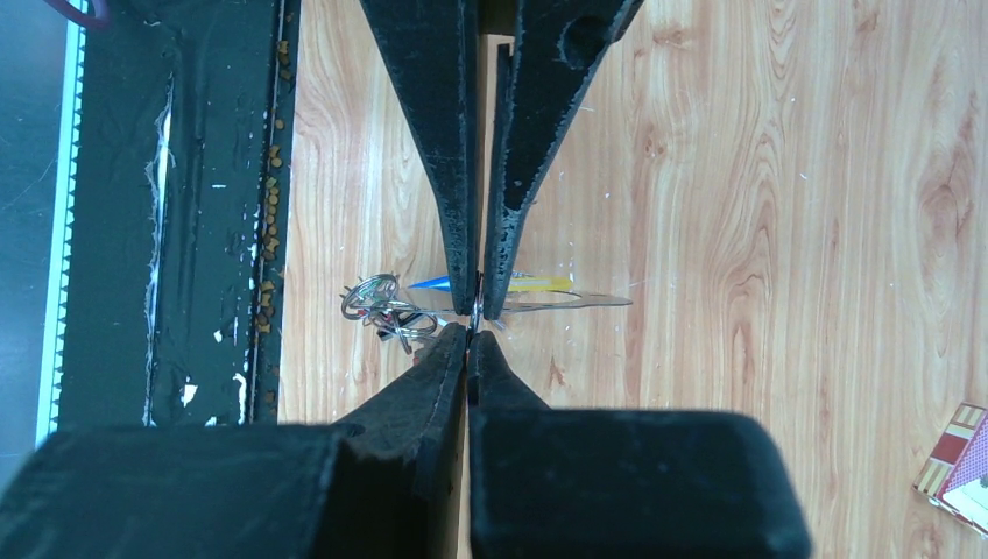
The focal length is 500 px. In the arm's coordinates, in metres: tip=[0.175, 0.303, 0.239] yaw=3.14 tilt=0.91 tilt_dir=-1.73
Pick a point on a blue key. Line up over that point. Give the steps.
Blue key: pixel (435, 284)
Going straight down, the gripper lands at: (425, 306)
Offset right in the image ≈ 0.007 m
Offset up in the image ≈ 0.016 m
Image right, in the arm's axes = (cos(yaw), sin(yaw)) = (cos(3.14), sin(3.14)) = (-1.000, 0.002)
Image up, in the arm's axes = (-sin(yaw), cos(yaw)) = (-0.002, -1.000)
Move = offset right · image right + offset up · image up = 0.007 · (-1.000, 0.002) + 0.016 · (-0.002, -1.000) = (-0.007, -0.016) m
New position = tip + move = (0.175, 0.303) + (-0.007, -0.016) = (0.168, 0.287) m
Length of the move = √((-0.007)² + (-0.016)²) = 0.017 m
Lined up before moving (within 0.02 m)? 0.017 < 0.02, so yes
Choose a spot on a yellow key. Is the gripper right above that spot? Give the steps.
Yellow key: pixel (543, 282)
Going straight down, the gripper lands at: (425, 306)
Offset right in the image ≈ 0.090 m
Offset up in the image ≈ 0.017 m
Image right, in the arm's axes = (cos(yaw), sin(yaw)) = (cos(3.14), sin(3.14)) = (-1.000, 0.002)
Image up, in the arm's axes = (-sin(yaw), cos(yaw)) = (-0.002, -1.000)
Move = offset right · image right + offset up · image up = 0.090 · (-1.000, 0.002) + 0.017 · (-0.002, -1.000) = (-0.090, -0.017) m
New position = tip + move = (0.175, 0.303) + (-0.090, -0.017) = (0.085, 0.286) m
Length of the move = √((-0.090)² + (-0.017)²) = 0.092 m
Lined up (within 0.02 m)? 0.092 ≥ 0.02, so no
